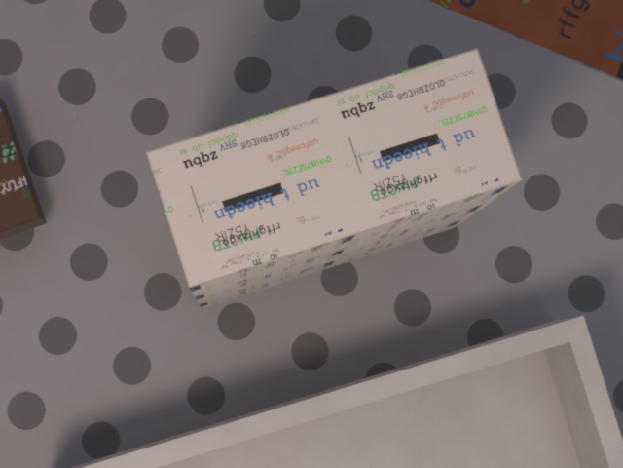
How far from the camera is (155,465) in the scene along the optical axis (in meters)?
0.759

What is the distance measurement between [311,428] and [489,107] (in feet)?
0.852

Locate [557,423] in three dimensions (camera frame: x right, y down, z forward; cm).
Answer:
(14.0, 10.8, 84.3)

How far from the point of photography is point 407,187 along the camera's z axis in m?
0.647

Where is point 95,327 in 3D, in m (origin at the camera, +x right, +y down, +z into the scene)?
(-0.122, 0.053, 0.839)

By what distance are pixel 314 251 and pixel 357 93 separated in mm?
76

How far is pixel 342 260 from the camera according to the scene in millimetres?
819

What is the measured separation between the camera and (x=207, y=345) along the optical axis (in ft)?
2.760

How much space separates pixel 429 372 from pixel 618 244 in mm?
160

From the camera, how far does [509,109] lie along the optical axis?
2.832 ft

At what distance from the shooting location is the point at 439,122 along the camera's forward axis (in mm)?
650

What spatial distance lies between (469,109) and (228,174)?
0.110 m

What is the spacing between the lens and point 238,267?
0.640 m

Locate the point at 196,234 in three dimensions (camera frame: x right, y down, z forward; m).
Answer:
(-0.050, 0.000, 0.641)

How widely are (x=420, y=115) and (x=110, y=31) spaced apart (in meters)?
0.271

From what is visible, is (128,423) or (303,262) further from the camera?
(128,423)

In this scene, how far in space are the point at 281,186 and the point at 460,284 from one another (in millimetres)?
235

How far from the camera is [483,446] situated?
840 mm

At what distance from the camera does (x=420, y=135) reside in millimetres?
649

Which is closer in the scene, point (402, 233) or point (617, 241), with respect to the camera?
point (402, 233)
